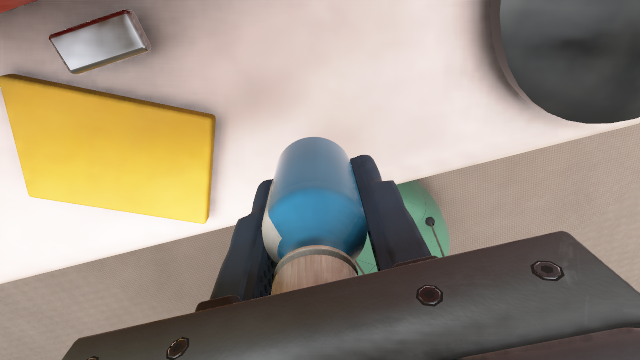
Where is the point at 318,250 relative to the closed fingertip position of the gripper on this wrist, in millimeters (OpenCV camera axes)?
(0, 16, -72)

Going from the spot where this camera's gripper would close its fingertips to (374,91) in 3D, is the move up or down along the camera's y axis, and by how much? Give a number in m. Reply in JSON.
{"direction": "up", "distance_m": 0.063}

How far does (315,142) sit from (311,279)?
72 millimetres

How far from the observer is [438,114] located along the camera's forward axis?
22.0 centimetres

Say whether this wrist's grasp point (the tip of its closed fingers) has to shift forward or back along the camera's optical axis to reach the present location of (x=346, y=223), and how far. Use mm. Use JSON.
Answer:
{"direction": "back", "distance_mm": 59}

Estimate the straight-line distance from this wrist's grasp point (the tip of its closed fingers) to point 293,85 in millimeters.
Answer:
87

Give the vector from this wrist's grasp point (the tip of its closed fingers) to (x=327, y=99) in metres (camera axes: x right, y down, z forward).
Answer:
(0.006, -0.058, 0.059)

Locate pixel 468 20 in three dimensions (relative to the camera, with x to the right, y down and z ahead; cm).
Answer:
(9.3, -10.0, 19.1)

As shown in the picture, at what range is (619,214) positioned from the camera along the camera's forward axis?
120.1cm

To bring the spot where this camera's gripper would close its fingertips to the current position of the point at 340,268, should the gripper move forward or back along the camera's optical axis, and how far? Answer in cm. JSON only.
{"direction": "back", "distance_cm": 7.7}

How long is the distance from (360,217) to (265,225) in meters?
0.031

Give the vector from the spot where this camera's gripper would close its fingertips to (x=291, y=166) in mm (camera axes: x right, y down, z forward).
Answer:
(-10, -7, -37)

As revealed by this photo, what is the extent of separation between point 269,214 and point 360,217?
29 mm

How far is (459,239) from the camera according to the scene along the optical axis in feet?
4.052

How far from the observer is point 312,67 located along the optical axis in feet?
0.662

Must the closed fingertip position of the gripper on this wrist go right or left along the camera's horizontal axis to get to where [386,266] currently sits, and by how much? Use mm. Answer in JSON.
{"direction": "right", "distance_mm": 19}

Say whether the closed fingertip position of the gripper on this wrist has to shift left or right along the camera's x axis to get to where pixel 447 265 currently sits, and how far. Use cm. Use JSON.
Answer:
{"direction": "right", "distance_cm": 2.6}

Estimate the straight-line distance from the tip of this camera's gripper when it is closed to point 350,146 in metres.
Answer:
0.085

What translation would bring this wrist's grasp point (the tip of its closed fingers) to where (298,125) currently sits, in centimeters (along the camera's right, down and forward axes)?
(-1.5, -4.2, 6.8)

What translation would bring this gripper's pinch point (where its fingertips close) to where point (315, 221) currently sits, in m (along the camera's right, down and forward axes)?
(-0.001, 0.010, -0.062)
